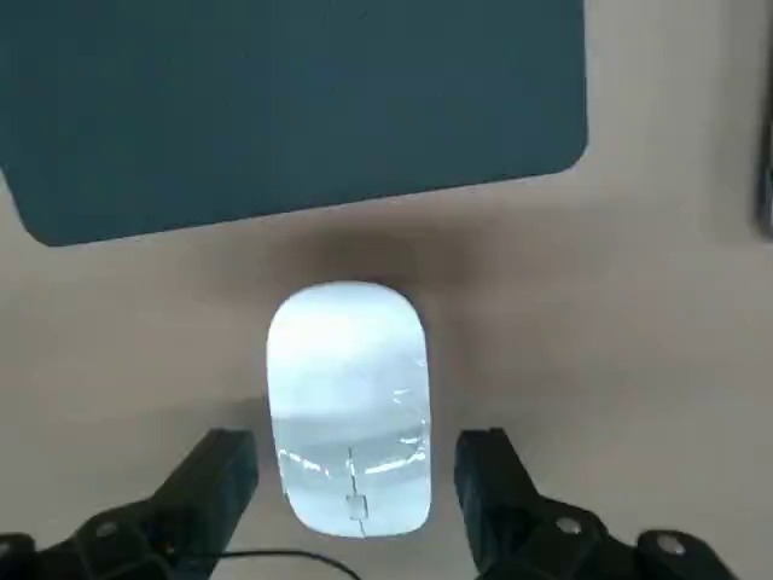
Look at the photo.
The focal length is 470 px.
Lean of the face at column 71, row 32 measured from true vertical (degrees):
90 deg
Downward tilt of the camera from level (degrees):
73 deg
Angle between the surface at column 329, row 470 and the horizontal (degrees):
1 deg
